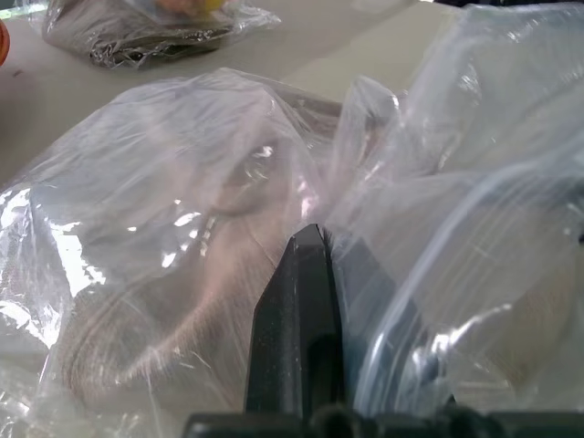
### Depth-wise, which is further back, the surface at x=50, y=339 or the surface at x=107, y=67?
surface at x=107, y=67

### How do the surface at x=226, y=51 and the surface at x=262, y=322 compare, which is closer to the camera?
surface at x=262, y=322

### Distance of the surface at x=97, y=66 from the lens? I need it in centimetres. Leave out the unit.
32.7

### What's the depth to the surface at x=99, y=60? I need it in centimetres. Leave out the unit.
31.9

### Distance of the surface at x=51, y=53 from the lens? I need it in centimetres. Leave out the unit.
34.6

